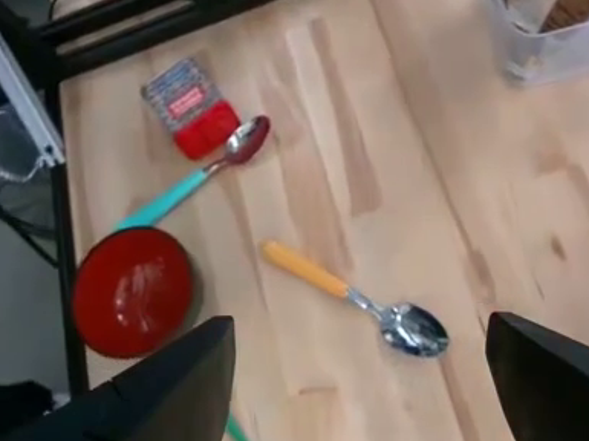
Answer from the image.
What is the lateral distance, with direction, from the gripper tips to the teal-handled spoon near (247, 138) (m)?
About 0.088 meters left.
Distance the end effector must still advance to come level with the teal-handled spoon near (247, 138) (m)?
Approx. 0.411 meters.
